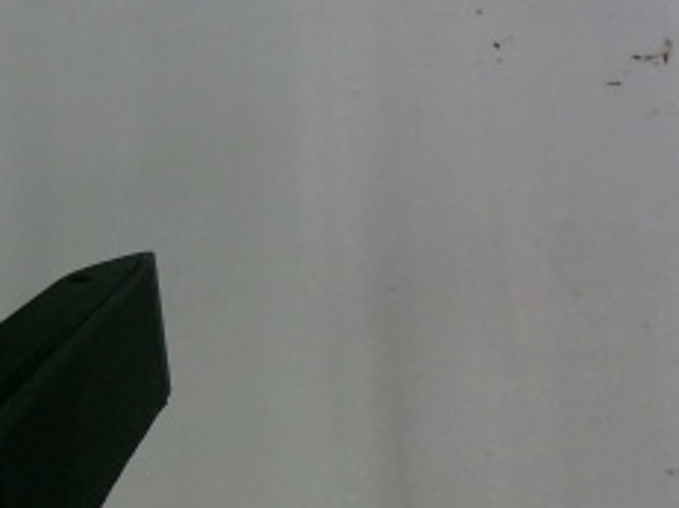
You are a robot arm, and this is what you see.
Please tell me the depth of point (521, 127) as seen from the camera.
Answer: Somewhere near 8.1 inches.
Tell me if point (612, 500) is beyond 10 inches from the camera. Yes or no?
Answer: No
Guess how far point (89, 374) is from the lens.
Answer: Roughly 3.1 inches.
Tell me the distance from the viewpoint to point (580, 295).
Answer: Approximately 7.7 inches.
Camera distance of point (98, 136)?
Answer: Roughly 8.5 inches from the viewpoint.
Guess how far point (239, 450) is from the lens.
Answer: About 7.9 inches.
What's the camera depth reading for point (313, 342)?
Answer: The depth is 8.0 inches.
